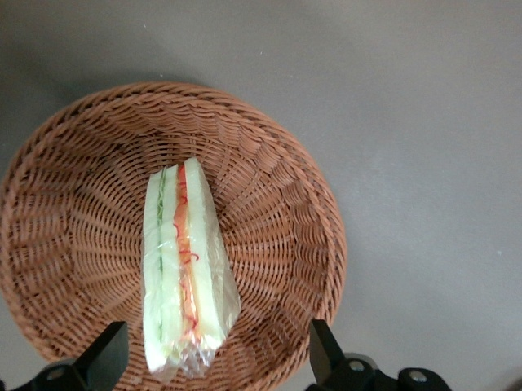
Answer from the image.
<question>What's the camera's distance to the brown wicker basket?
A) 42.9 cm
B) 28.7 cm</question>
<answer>B)</answer>
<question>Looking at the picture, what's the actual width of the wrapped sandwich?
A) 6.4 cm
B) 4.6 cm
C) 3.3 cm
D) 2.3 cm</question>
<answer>A)</answer>
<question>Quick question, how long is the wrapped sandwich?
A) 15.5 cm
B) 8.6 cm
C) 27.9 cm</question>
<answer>A)</answer>
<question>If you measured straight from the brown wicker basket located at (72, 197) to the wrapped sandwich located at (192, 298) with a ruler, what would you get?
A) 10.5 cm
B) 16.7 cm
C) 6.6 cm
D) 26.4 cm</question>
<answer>B)</answer>
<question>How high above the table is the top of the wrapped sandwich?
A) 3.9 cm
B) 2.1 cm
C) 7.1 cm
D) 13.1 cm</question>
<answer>D)</answer>
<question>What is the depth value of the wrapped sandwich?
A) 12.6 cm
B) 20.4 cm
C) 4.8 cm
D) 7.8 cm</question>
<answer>B)</answer>
